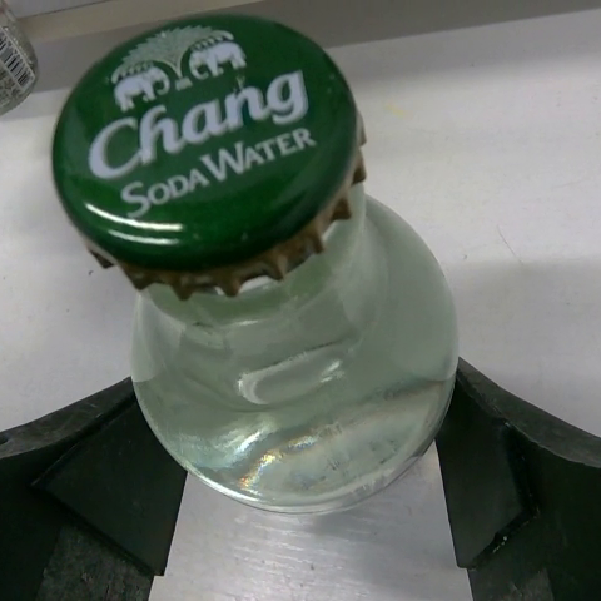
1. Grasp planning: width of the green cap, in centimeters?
3.8 cm.
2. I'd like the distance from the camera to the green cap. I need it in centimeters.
5.8 cm.
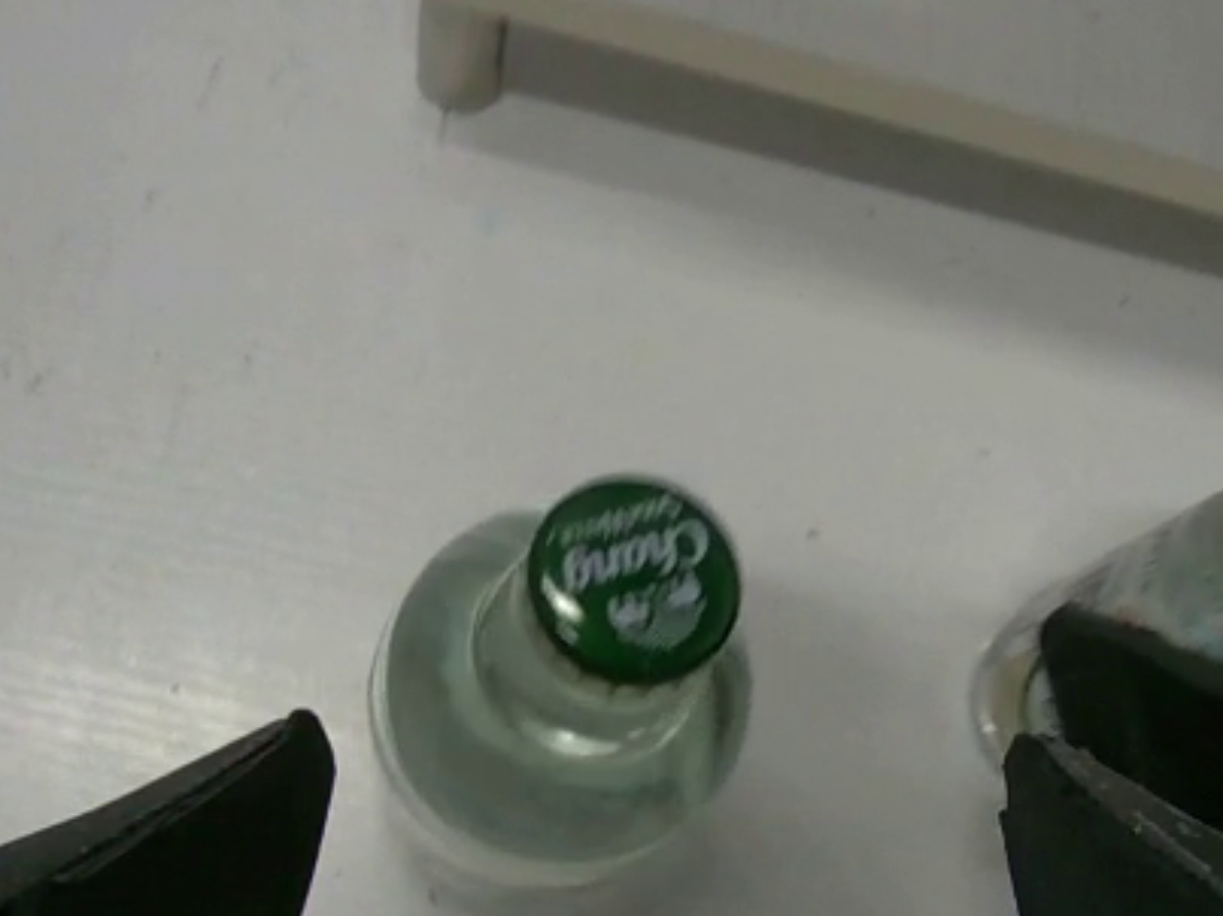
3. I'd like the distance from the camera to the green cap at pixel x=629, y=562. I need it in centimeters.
14.4 cm.
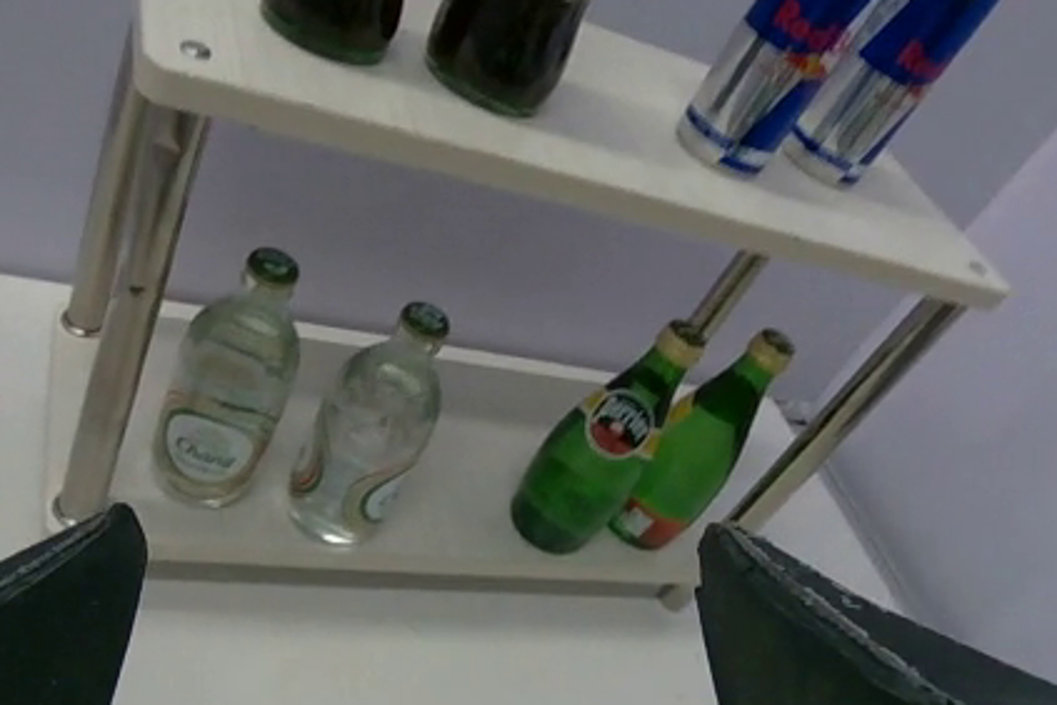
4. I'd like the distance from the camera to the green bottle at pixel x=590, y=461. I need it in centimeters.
61.8 cm.
